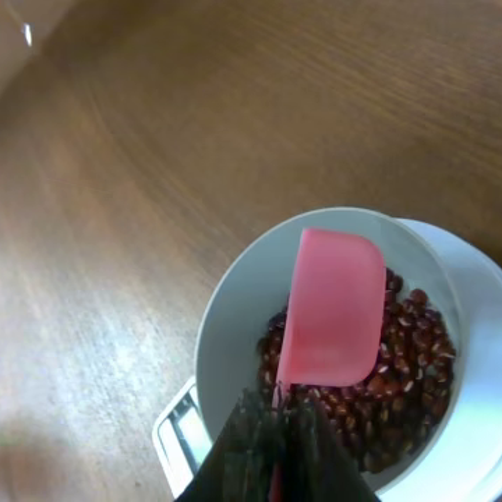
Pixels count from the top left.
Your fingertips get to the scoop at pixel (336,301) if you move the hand 1.2 cm to the right, 1.5 cm up and 2.2 cm forward.
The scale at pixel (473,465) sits 17.8 cm from the camera.
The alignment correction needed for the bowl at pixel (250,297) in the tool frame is 1.9 cm to the left and 4.5 cm down.
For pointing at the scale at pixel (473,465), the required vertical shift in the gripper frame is down.
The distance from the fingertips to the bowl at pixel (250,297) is 13.4 cm.
